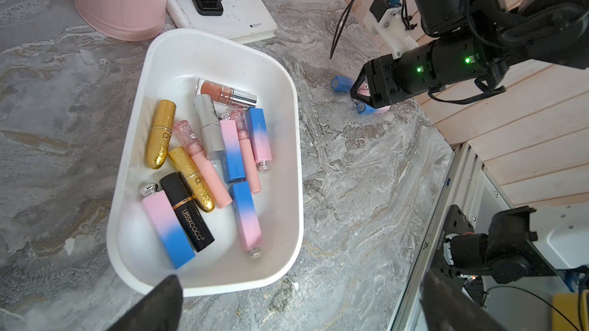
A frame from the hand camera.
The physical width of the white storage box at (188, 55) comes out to 16.4 centimetres.
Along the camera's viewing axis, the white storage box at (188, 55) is 28.2 centimetres out.
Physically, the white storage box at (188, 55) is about 24.4 centimetres in length.
